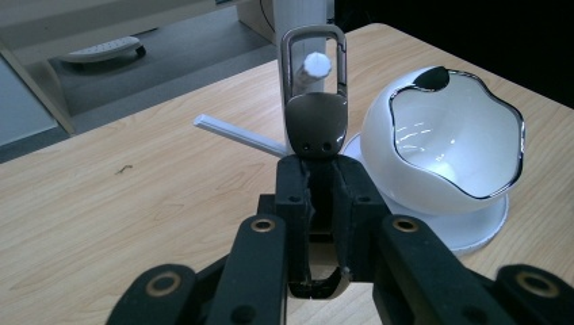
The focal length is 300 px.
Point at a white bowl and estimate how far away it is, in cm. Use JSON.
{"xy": [447, 136], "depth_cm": 30.0}
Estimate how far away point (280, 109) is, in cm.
40.8
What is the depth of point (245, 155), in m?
0.352
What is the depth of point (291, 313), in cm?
23.6
